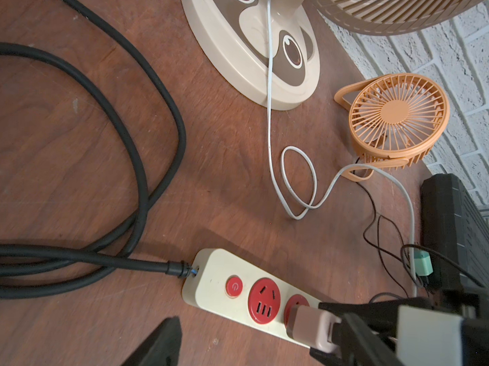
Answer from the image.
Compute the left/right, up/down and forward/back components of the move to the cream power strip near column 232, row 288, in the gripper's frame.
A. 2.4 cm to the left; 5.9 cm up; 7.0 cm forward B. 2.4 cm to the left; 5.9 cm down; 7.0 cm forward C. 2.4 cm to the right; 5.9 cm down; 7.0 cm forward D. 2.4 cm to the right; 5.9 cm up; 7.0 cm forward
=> B
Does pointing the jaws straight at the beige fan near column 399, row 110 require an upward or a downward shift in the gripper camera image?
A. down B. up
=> B
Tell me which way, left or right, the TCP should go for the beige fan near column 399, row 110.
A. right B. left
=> A
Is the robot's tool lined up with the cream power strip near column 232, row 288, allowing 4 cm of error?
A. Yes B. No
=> B
